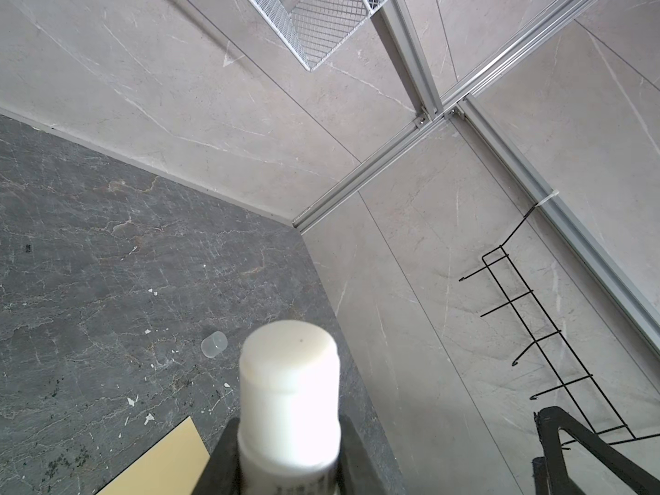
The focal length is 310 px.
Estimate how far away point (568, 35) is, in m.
0.595
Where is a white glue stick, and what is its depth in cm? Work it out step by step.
Location: (289, 364)
Edges: (238, 437), (340, 437)
Size in the image = 340 - 238 = 102 px
Actual size ~ 2.3 cm
Depth = focal length * actual size / size in the image = 310 * 2.3 / 102 = 7.0 cm
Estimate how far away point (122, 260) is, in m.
0.385
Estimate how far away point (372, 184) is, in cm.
80.2
